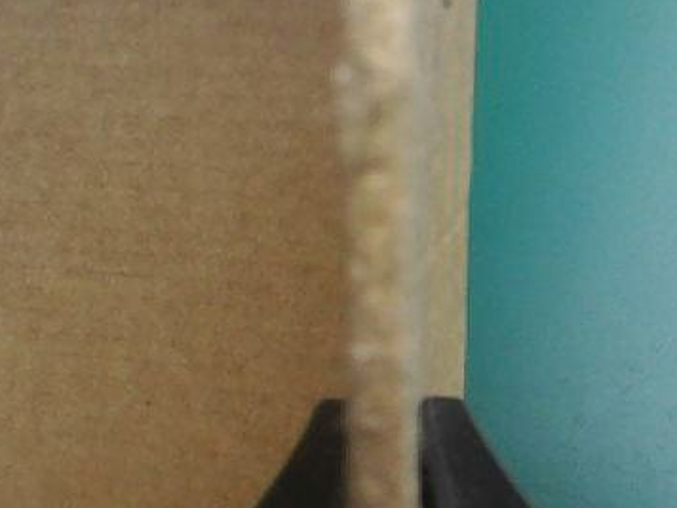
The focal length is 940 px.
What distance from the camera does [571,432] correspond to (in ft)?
1.473

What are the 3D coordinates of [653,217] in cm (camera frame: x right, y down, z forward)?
(16.4, -1.9, 48.3)

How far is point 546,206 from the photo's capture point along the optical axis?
0.507 m

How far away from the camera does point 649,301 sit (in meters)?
0.464

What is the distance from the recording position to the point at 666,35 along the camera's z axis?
52.8 centimetres

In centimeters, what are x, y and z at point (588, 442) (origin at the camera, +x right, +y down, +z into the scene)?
(11.8, 8.9, 44.4)

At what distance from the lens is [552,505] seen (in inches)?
17.26

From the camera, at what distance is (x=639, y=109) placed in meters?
0.513

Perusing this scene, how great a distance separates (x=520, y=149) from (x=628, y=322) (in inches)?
4.81

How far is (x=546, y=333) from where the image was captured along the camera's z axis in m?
0.475

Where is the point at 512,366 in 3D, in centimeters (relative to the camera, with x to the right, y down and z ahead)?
(8.8, 5.7, 47.4)

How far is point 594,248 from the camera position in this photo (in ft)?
1.596

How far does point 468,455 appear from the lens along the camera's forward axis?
0.333 ft
